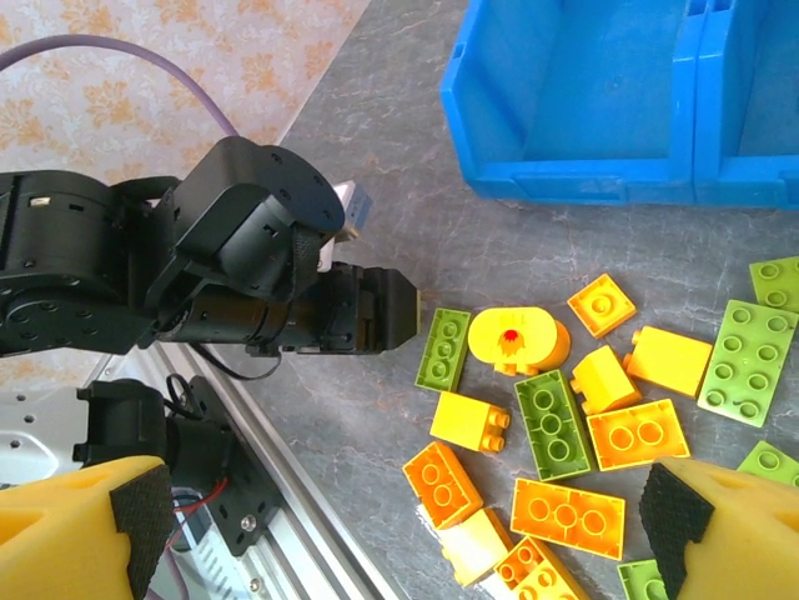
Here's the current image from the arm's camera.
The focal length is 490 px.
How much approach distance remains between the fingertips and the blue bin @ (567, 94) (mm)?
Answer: 365
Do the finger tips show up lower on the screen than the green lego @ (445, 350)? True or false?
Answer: true
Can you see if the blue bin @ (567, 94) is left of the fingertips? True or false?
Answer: false
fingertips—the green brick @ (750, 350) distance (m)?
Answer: 0.251
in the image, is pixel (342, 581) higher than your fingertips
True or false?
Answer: false
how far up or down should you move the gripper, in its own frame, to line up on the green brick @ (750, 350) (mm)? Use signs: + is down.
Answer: +68
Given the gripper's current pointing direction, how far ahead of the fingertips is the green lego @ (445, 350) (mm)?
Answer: 258
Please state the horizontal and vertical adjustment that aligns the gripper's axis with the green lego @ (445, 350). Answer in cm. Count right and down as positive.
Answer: +3.1, +13.4
